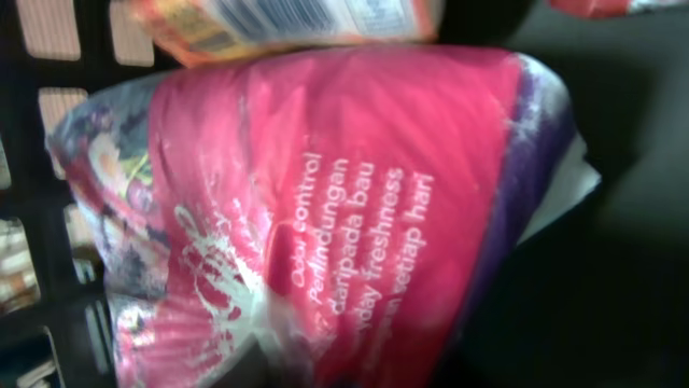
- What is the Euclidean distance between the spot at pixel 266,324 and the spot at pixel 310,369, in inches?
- 0.5 inches
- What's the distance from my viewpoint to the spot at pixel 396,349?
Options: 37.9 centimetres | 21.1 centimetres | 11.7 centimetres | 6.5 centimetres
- 6.5 centimetres
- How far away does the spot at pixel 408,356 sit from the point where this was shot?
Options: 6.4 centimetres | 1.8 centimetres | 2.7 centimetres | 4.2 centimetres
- 6.4 centimetres
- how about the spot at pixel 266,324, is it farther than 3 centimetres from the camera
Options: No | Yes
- Yes
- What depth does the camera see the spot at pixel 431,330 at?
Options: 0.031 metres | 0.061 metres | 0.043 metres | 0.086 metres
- 0.061 metres
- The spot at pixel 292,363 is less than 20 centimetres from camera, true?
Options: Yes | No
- Yes
